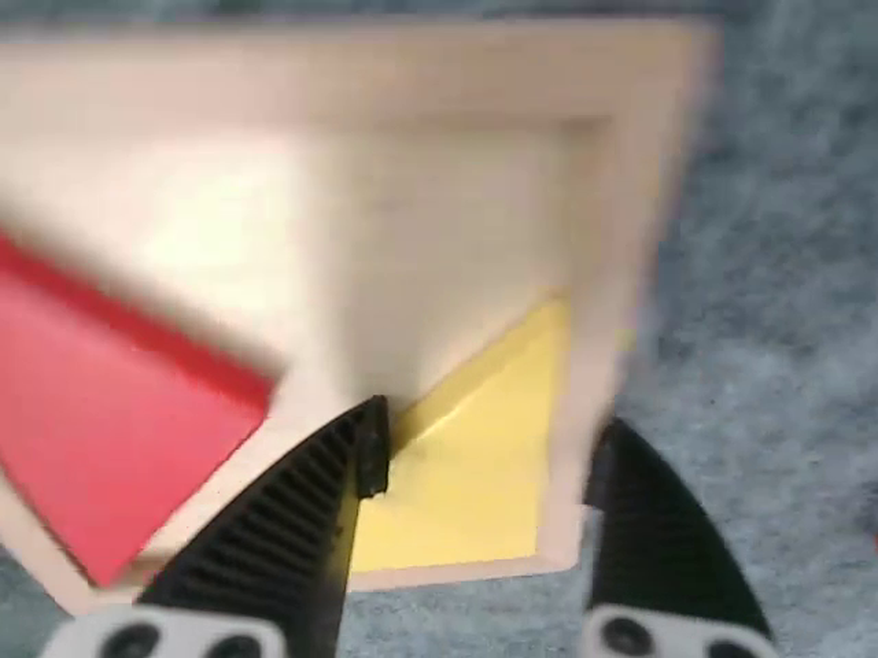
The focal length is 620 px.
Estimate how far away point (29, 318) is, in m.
0.10
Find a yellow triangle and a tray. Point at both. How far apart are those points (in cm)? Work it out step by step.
Yellow triangle: at (480, 468), depth ≈ 13.2 cm
Tray: at (413, 70), depth ≈ 7.8 cm
Offset in the image plane ≈ 6.3 cm
Depth offset = 13.2 - 7.8 = 5.4 cm
Distance = √(offset in the image plane² + depth offset²) = √(6.3² + 5.4²) = 8.3 cm
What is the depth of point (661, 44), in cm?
7.7
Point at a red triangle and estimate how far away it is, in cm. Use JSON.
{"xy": [111, 427], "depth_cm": 11.3}
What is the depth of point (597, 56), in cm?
7.8
